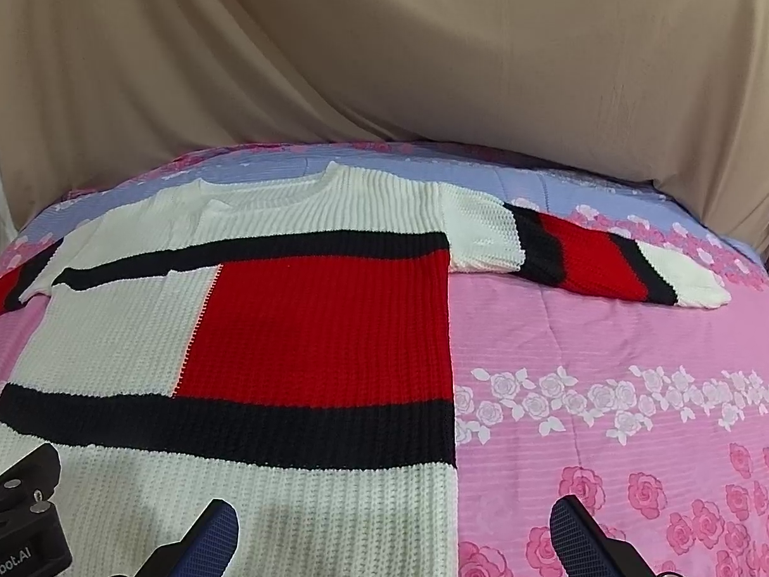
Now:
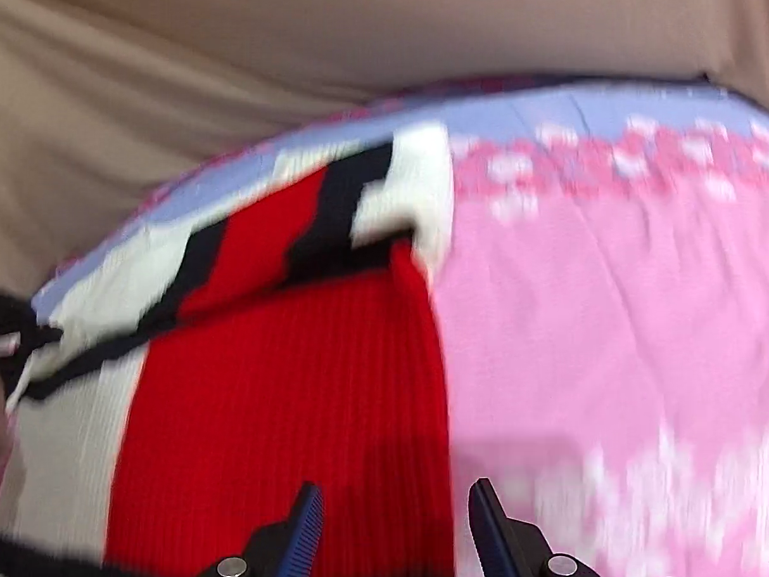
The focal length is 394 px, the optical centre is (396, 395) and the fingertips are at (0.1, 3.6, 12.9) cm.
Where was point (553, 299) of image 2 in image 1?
[506, 298]
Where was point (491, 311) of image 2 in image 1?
[470, 297]
